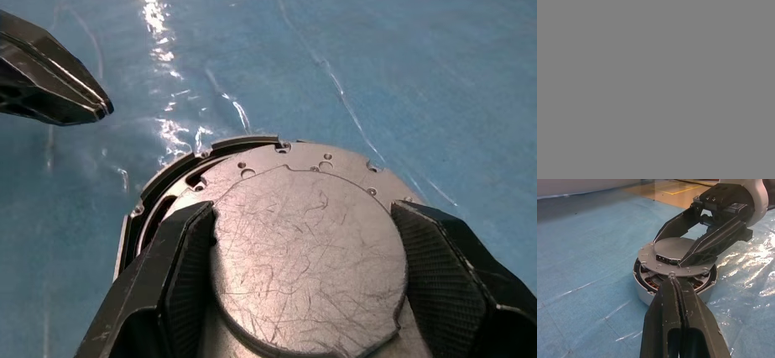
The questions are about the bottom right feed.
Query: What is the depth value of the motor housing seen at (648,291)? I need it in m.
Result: around 0.141 m
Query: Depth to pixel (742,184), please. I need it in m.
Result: around 0.152 m
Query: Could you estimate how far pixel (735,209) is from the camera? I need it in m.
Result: around 0.137 m
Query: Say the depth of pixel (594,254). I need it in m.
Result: around 0.238 m
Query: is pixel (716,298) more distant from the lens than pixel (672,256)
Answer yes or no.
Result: yes
